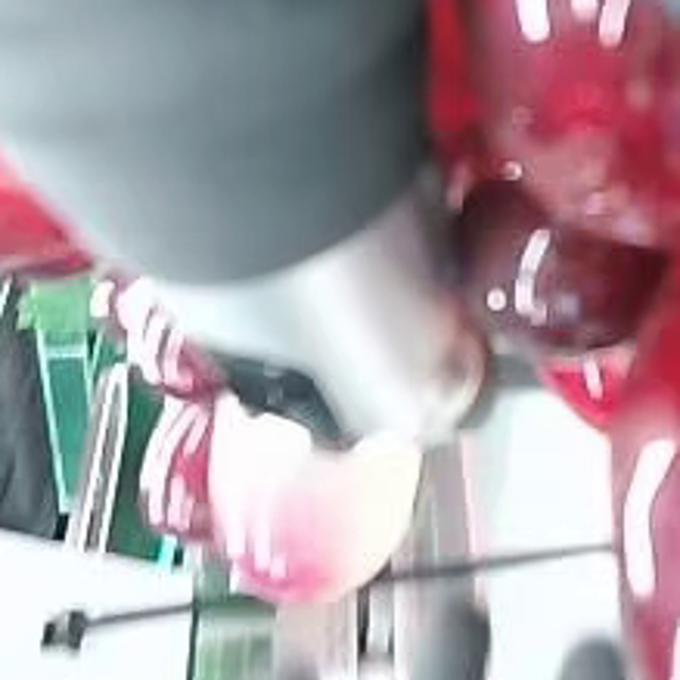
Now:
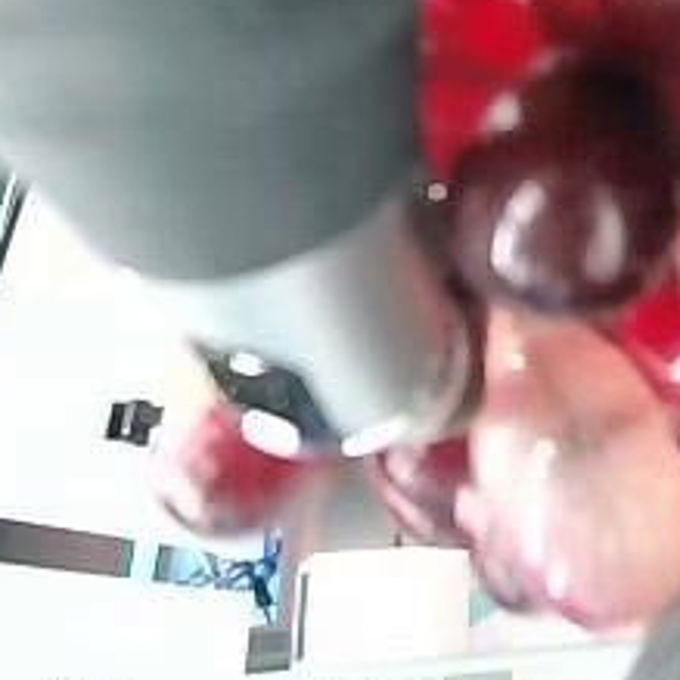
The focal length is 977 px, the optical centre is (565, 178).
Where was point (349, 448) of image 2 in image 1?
on the gripper
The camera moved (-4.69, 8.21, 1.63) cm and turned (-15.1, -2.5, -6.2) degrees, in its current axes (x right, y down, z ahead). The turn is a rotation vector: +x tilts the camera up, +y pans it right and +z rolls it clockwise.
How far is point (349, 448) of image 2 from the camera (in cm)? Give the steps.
Match in image 1: it moves with the camera, so can't triangulate
Estimated depth ≈ 9.0 cm
